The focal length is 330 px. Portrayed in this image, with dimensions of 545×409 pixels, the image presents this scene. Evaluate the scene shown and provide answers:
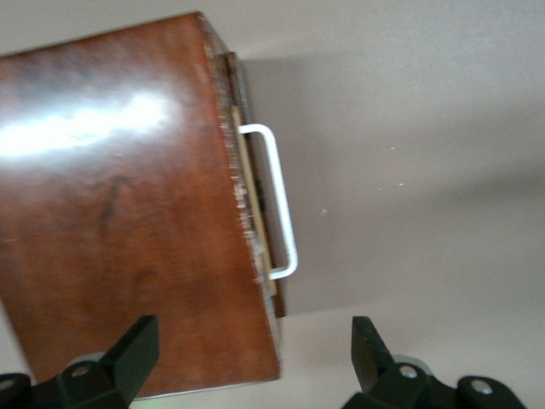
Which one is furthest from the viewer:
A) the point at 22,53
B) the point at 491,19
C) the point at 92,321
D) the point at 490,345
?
the point at 490,345

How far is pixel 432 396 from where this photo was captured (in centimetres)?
10.0

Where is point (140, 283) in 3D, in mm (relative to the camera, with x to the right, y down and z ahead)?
(-125, 70, 306)

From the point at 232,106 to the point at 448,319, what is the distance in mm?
488

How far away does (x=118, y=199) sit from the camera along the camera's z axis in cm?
28.7

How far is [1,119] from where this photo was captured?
0.274m

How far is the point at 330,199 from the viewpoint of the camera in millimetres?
500

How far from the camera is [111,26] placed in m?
0.450

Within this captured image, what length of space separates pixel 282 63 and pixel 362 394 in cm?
44.3

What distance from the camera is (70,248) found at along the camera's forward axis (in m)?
0.300

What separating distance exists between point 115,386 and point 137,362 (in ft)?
0.053

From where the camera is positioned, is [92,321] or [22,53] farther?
[92,321]

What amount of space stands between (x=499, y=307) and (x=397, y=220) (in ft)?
0.758

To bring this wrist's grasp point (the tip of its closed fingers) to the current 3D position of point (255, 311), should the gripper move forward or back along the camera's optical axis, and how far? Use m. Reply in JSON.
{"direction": "forward", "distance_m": 0.146}

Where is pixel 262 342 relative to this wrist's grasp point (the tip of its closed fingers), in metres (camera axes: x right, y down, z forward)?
(-0.002, 0.067, 0.153)

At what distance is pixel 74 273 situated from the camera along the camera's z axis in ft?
1.004

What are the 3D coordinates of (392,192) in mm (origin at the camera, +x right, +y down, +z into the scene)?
(176, -23, 495)

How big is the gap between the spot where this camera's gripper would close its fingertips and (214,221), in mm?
142

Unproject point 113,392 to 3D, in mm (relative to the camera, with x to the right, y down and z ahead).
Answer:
(-49, 56, 99)

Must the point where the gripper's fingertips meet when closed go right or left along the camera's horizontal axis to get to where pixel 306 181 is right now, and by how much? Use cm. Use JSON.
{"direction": "right", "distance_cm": 5.8}

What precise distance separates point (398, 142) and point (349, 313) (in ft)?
0.927

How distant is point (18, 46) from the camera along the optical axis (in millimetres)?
459

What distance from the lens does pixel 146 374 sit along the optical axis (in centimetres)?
14.2

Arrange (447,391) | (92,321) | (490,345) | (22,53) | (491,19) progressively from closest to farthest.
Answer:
(447,391) < (22,53) < (92,321) < (491,19) < (490,345)

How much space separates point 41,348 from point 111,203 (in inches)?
6.91

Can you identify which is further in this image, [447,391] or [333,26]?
[333,26]

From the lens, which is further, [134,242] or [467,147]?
[467,147]
